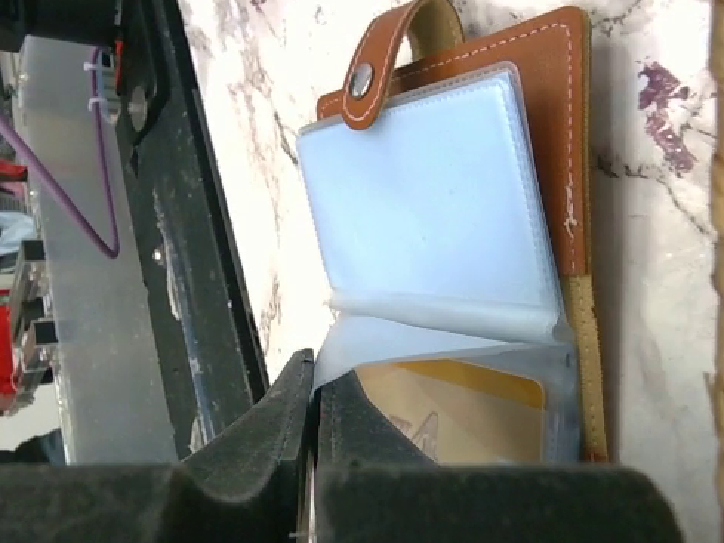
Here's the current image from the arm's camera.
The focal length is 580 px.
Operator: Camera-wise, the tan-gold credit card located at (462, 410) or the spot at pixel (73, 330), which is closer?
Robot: the tan-gold credit card located at (462, 410)
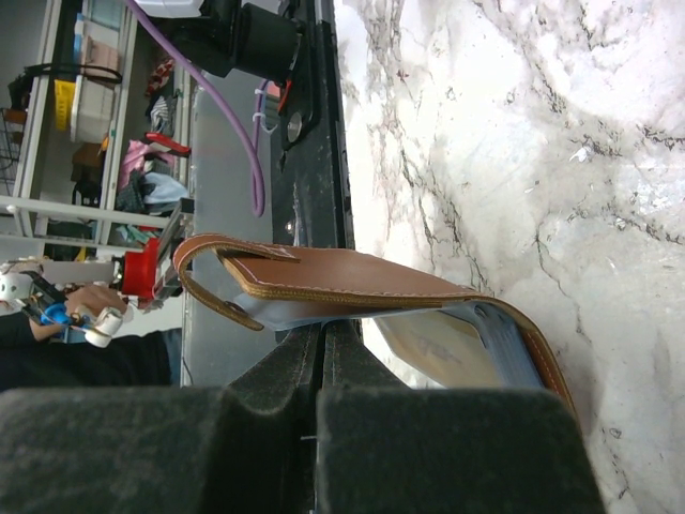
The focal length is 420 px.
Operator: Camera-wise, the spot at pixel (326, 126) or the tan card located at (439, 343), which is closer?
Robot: the tan card located at (439, 343)
